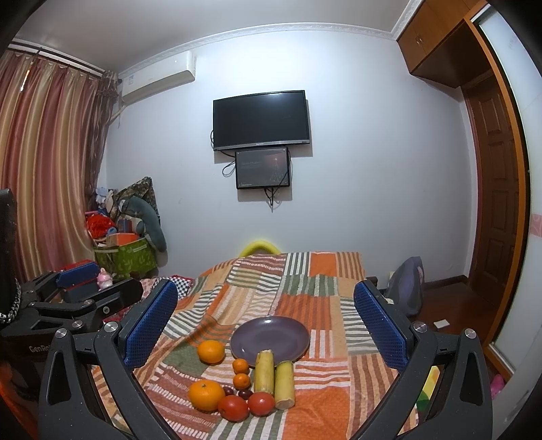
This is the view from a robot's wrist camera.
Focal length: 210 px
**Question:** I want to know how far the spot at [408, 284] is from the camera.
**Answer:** 1.23 meters

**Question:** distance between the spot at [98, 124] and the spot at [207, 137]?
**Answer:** 1.27 meters

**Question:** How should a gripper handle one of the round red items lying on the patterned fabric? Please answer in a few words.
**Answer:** Grasp gently, without squeezing.

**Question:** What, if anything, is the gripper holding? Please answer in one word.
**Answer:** Nothing

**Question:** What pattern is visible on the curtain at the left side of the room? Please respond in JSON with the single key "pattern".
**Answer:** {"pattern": "vertical stripes"}

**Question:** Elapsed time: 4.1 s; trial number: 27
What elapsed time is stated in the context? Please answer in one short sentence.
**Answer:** The stated elapsed time is 4.1 s.

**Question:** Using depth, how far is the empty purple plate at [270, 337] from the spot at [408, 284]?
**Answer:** 1.29 meters

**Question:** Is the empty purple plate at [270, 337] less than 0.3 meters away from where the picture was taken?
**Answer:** no

